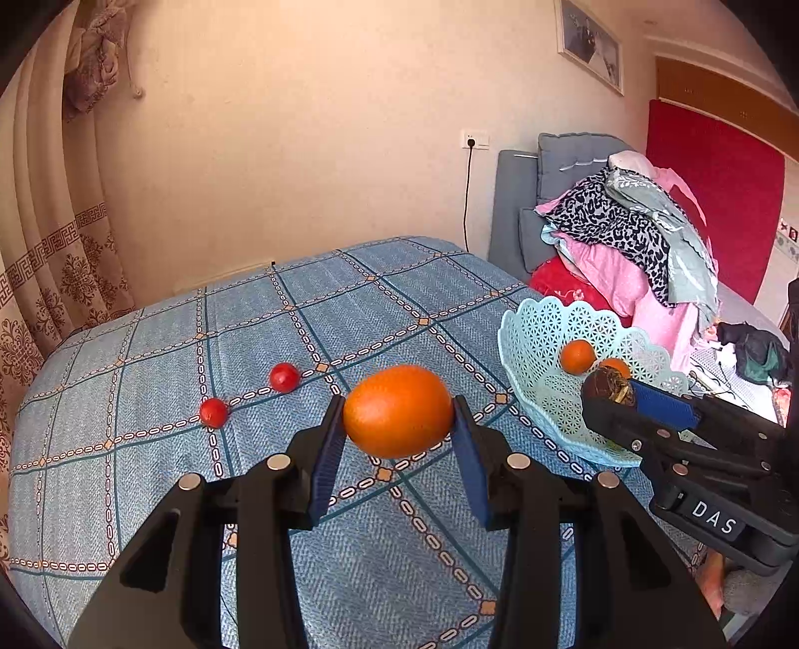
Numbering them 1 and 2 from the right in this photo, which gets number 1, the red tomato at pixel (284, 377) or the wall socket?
The wall socket.

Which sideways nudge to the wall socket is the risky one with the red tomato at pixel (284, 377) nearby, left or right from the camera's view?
Left.

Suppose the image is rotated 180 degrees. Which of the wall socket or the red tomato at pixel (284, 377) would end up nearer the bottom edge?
The wall socket.

